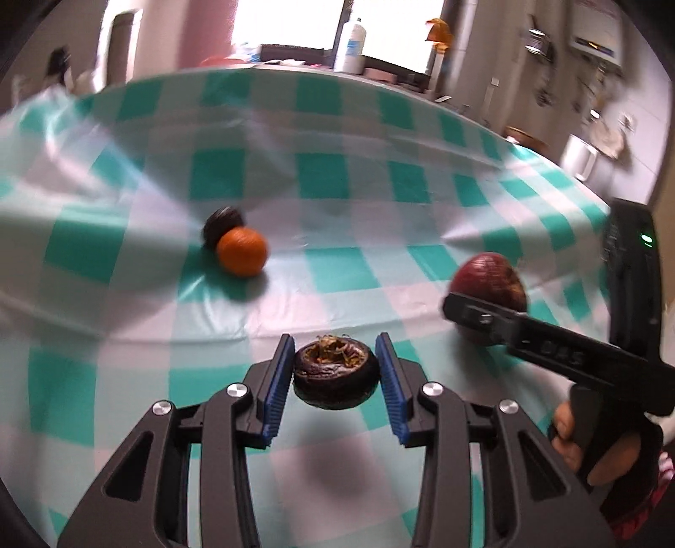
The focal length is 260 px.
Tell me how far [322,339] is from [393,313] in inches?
4.06

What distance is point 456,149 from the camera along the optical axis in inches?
13.53

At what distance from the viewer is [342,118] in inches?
10.69

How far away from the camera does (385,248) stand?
0.882 feet

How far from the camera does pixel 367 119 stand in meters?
0.283

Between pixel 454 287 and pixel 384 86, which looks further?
pixel 384 86

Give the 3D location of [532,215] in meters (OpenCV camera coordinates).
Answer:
(0.290, -0.092, 0.296)

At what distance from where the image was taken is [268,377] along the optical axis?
0.284 ft

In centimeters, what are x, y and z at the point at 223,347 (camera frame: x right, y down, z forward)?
(-7.2, 4.5, 15.1)

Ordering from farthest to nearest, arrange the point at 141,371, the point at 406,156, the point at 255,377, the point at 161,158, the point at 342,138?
the point at 406,156 → the point at 342,138 → the point at 161,158 → the point at 141,371 → the point at 255,377

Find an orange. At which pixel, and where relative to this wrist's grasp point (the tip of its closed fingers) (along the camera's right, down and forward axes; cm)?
(243, 252), offset (-7.0, -5.4, 5.6)

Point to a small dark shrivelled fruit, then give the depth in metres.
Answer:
(336, 376), 0.097 metres

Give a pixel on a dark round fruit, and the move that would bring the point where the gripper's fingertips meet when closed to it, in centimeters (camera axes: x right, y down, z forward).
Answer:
(222,224), offset (-9.0, -7.8, 6.0)

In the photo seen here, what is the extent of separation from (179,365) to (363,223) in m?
0.220

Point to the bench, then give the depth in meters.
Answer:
(127, 380), 0.113 meters

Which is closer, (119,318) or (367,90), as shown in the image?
(119,318)

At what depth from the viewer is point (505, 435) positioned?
51 millimetres

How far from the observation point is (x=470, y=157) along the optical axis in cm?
35.6

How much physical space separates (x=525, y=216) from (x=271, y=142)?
13.93 inches

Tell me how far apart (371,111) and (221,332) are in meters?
0.306

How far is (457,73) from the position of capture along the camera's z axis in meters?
0.785
